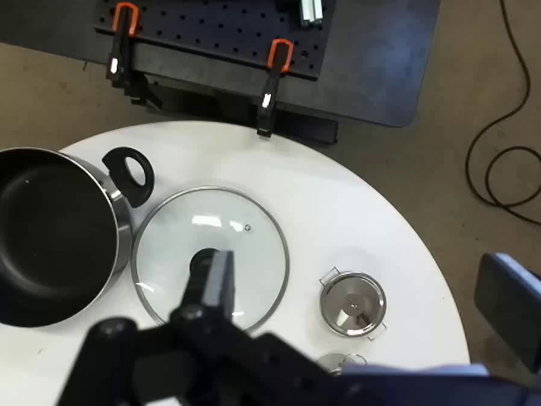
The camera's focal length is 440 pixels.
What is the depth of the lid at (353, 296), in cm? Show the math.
True span: about 9.3 cm
Opposite edges: (353, 271), (353, 336)
Span in pixels = 336 - 271 = 65 px
Distance = focal length * true span / span in pixels = 440 * 9.3 / 65 = 63.0 cm
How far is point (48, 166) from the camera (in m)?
0.67
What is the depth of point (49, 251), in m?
0.70
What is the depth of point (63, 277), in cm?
70.1
